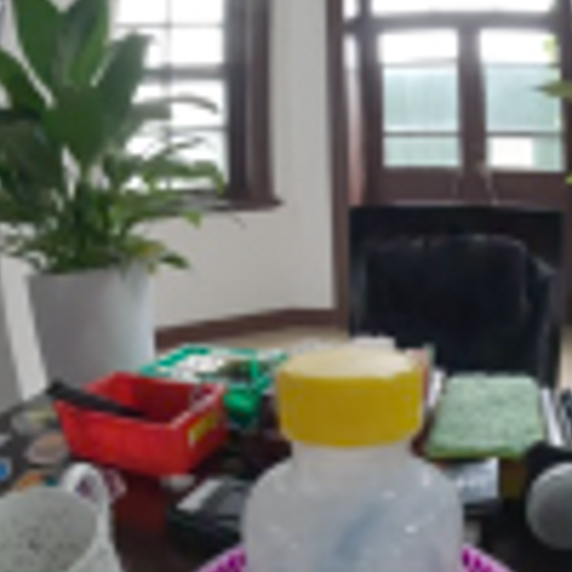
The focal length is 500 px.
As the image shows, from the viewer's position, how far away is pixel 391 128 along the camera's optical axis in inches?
133.14

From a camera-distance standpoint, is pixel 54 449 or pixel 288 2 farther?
pixel 288 2

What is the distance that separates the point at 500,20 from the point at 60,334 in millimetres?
3474

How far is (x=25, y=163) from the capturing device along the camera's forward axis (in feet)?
1.413

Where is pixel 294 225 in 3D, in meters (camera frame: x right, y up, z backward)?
(0.052, 0.417, -3.446)

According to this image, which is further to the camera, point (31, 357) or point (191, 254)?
point (191, 254)

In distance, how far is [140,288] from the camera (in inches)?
22.28

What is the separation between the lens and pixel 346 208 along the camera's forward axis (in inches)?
128.82

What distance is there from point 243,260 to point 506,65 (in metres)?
2.282

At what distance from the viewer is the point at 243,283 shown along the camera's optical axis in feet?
11.528

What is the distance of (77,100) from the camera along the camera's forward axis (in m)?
0.416

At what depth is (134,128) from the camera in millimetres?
616

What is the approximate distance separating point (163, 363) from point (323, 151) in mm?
2933

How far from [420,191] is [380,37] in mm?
1188

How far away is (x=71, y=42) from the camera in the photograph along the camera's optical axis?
1.508 feet

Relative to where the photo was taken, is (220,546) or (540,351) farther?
(540,351)

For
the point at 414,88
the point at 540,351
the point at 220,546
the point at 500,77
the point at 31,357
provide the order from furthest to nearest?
the point at 414,88
the point at 500,77
the point at 31,357
the point at 540,351
the point at 220,546

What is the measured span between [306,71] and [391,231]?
102.29 inches

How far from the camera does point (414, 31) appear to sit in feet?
10.321

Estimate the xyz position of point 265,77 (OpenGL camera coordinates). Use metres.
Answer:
(-0.171, 1.444, -3.249)

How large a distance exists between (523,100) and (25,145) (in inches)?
131.09

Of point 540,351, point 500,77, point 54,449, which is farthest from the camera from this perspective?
point 500,77

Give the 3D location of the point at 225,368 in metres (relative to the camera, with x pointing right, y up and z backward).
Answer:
(-0.062, -0.083, -0.504)
